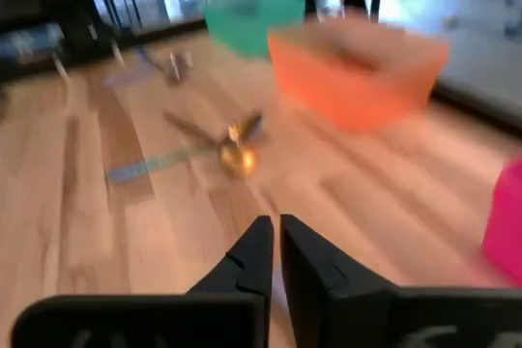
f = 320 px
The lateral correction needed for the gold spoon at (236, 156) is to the left.
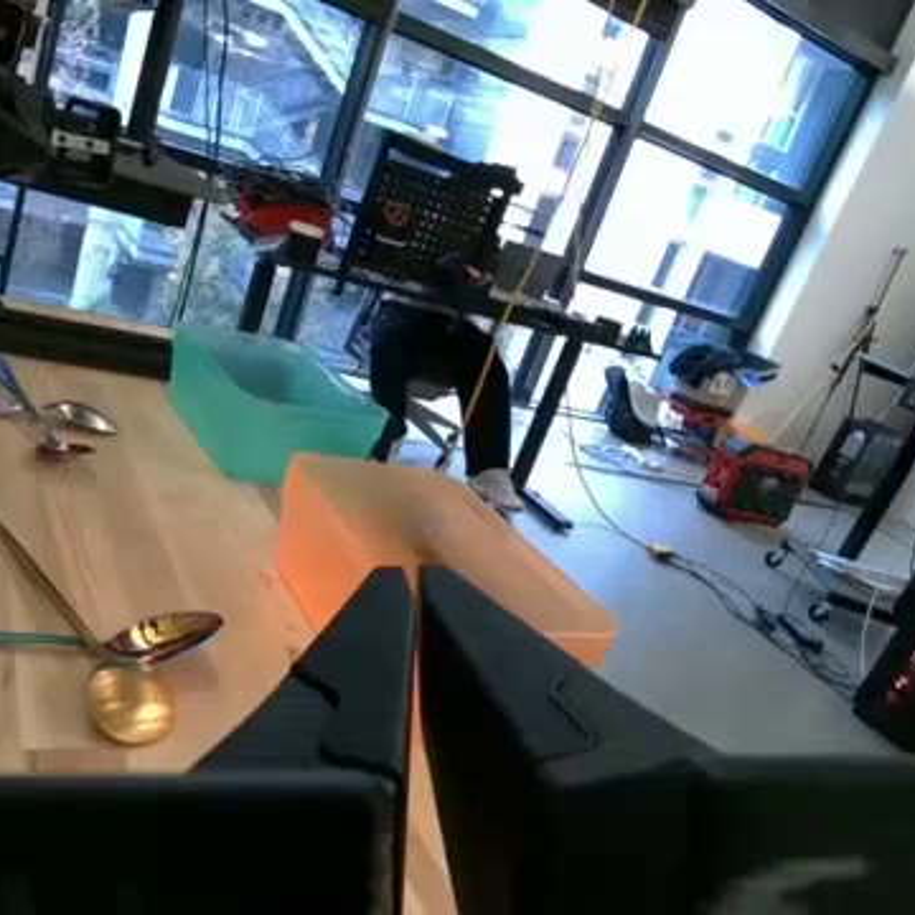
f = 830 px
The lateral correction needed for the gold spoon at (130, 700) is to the left.
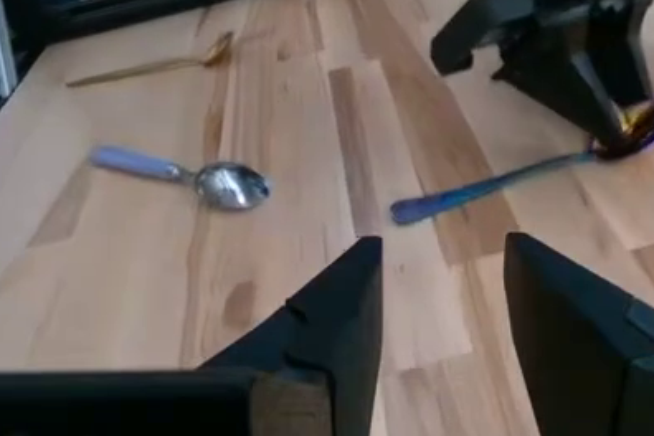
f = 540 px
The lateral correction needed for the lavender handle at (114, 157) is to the left.
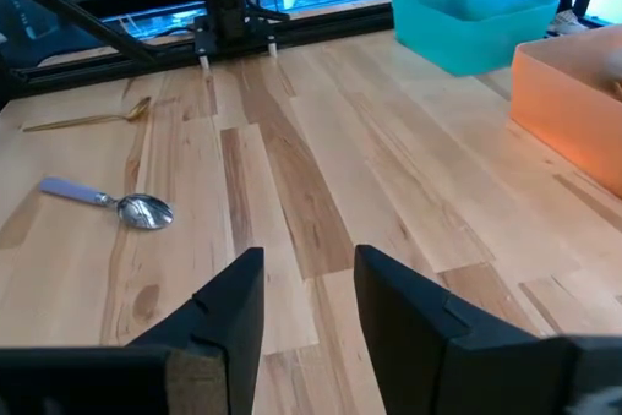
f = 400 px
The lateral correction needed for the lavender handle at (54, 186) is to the left.
